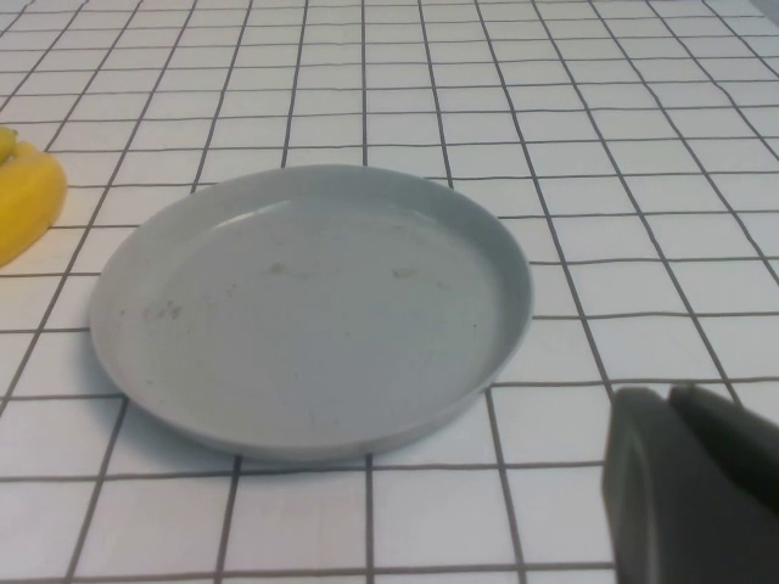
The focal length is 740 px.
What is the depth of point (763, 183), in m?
0.424
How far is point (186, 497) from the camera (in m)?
0.268
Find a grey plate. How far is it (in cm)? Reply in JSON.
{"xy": [306, 305], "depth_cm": 34.2}
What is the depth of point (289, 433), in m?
0.286
